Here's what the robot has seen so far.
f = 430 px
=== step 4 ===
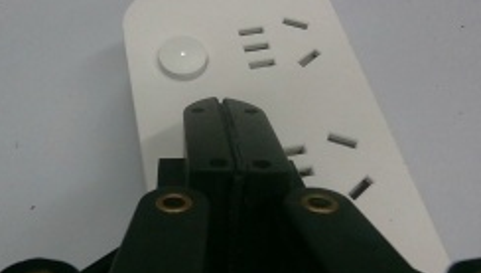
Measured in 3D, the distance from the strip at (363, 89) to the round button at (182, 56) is 5.2cm.
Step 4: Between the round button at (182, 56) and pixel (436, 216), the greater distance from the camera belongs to pixel (436, 216).
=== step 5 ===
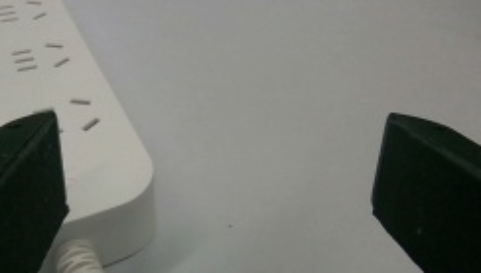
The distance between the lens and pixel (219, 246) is 16.0cm.
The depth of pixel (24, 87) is 16.1cm.
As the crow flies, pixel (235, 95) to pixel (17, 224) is 16.3cm.
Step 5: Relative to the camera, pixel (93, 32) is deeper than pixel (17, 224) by 17.9cm.
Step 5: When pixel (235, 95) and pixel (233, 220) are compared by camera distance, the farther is pixel (235, 95).
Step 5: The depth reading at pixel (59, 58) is 17.8cm.
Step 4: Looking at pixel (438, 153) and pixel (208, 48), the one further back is pixel (438, 153).
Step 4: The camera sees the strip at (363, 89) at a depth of 12.6cm.
